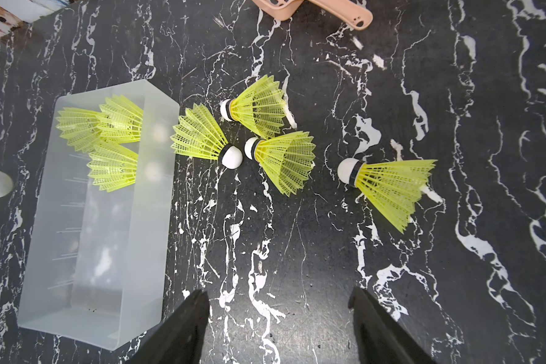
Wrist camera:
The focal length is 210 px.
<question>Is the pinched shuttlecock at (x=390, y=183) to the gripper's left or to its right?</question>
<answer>right</answer>
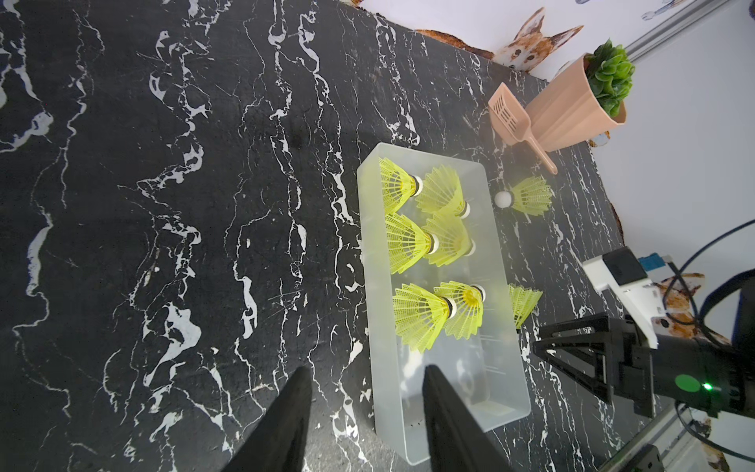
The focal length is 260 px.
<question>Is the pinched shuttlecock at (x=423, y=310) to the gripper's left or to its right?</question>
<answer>right</answer>
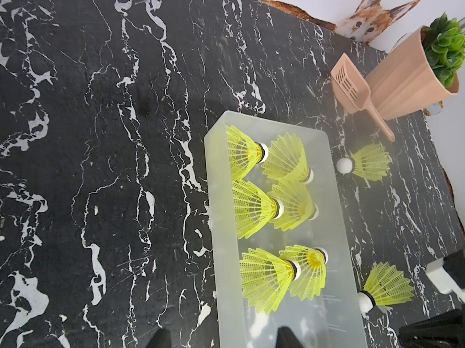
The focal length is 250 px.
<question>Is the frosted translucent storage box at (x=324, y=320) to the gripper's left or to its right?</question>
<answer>right</answer>
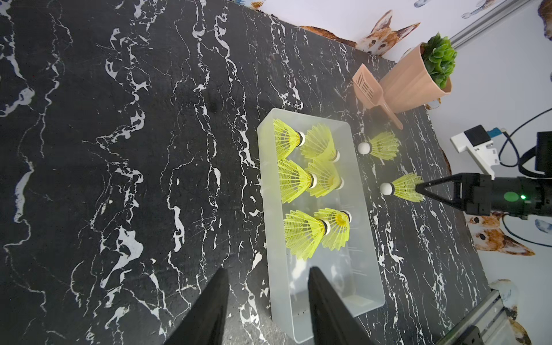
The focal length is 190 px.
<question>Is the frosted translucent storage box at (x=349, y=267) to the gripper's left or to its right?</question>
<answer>right</answer>
